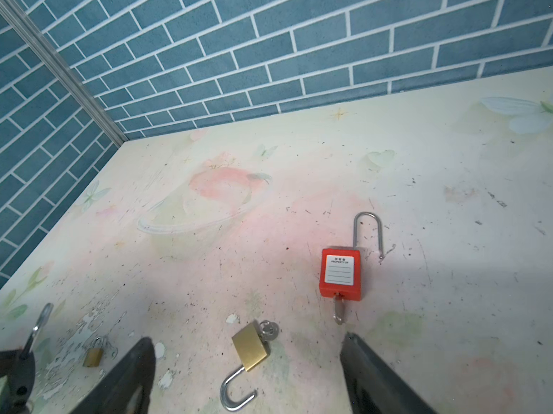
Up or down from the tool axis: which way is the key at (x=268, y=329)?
down
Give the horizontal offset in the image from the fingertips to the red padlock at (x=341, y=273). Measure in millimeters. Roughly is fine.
right 101
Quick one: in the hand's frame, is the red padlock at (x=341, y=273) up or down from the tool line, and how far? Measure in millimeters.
down 79
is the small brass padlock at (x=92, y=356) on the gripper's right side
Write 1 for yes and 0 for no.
0
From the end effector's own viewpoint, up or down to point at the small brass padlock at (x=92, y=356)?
down
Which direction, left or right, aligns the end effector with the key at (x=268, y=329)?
right
